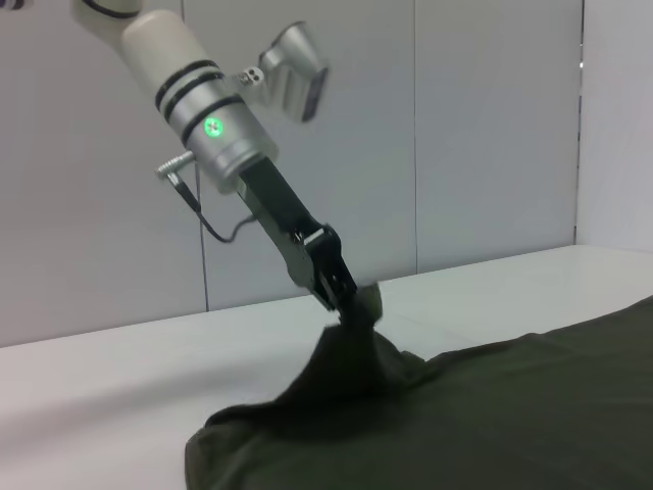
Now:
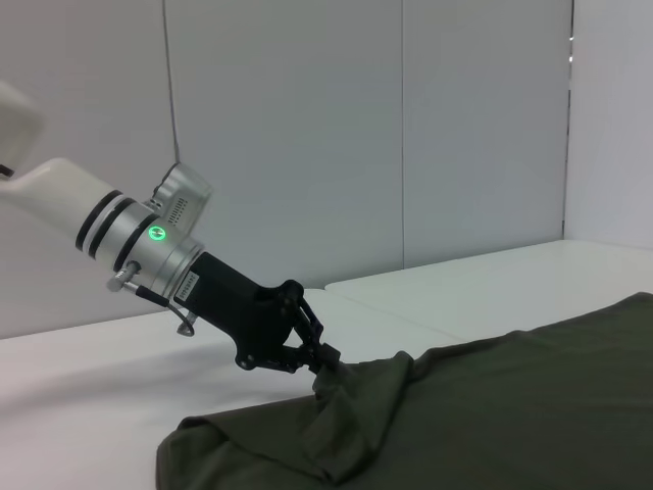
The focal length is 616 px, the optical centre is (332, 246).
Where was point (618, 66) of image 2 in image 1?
[629, 73]
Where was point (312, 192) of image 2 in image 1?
[327, 198]
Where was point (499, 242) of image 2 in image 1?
[511, 247]
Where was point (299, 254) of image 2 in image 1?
hidden
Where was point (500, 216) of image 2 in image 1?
[512, 221]
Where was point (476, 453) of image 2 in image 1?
[494, 451]
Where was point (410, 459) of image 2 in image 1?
[430, 456]
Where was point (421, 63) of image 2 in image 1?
[434, 71]
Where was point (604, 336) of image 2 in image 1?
[617, 338]
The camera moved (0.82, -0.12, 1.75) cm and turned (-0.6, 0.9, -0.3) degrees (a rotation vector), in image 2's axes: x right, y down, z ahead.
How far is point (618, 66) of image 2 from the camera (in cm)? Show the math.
Same point in image 1: (629, 73)
Lens distortion: small
Corrected for the turn = (629, 73) rotated by (0.6, -0.9, 0.3) degrees = (619, 69)
Shift in y = 69 − 66 = 3 px, too small to triangulate
Depth ≈ 111.9 cm
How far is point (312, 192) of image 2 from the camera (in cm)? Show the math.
Same point in image 1: (327, 198)
Lens distortion: small
Corrected for the turn = (327, 198) rotated by (0.6, -0.9, 0.3) degrees = (318, 191)
Shift in x = 318 − 312 = 6 px, too small to triangulate
Depth ≈ 96.3 cm
